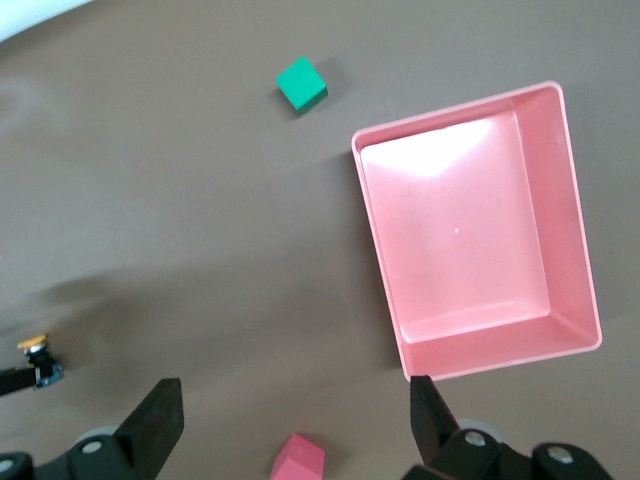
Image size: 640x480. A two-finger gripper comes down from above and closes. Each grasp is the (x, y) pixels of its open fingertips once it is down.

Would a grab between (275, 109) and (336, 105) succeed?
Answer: No

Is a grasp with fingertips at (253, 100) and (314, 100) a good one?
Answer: No

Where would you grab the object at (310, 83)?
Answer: [[282, 104], [323, 71]]

